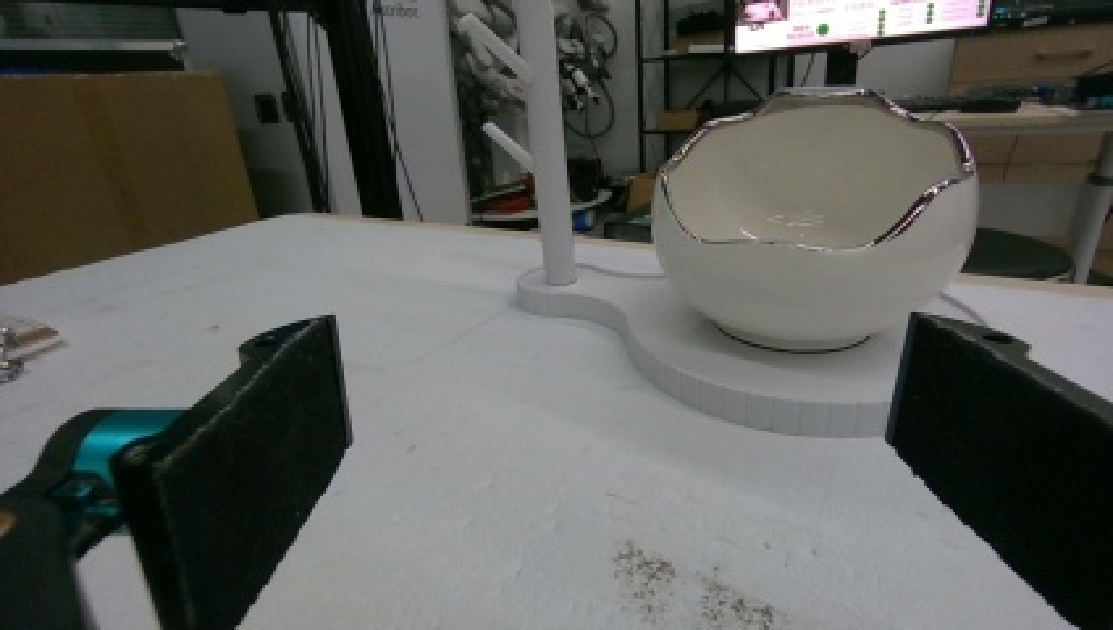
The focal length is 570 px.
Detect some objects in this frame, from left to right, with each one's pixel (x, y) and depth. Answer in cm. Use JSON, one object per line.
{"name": "cardboard box", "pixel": [93, 169], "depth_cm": 160.0}
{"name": "cardboard box", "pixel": [668, 119], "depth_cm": 283.9}
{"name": "cardboard box", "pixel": [710, 40], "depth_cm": 276.9}
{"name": "white ceramic bowl", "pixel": [804, 221], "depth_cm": 29.3}
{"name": "white jewelry stand", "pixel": [841, 395], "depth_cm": 21.4}
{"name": "black keyboard", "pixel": [983, 103], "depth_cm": 115.4}
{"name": "black round stool", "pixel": [993, 253], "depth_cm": 92.5}

